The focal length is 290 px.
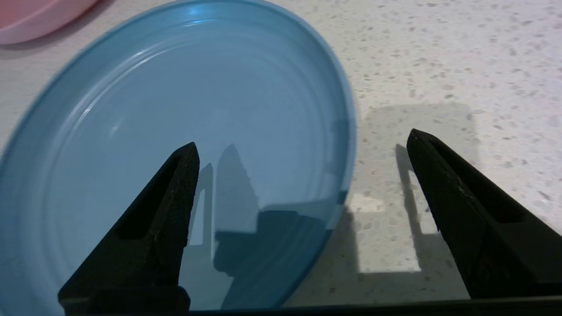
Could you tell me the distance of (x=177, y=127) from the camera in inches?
6.76

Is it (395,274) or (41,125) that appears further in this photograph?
(41,125)

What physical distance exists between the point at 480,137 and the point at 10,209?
0.247 meters

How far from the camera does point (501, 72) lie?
0.453 ft

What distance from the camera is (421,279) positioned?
0.373 ft

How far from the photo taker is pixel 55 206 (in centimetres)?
16.5

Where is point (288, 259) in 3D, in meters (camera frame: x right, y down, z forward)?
(0.003, 0.044, 0.126)

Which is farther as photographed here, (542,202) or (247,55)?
(247,55)

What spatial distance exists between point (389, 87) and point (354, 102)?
0.020 m

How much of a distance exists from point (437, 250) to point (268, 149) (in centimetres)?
9.1

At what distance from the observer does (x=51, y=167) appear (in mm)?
175

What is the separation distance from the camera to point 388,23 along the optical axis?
0.168 metres

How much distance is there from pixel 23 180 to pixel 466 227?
0.737ft

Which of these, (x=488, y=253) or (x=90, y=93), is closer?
(x=488, y=253)

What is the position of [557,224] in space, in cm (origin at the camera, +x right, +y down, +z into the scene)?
(11.1, 2.6, 11.2)

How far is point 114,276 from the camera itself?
0.231 ft

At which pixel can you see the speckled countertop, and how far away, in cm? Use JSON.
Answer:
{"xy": [460, 66], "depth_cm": 14.4}

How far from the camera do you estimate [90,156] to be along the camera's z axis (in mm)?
177

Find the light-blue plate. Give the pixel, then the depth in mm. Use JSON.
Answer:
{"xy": [175, 109], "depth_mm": 177}
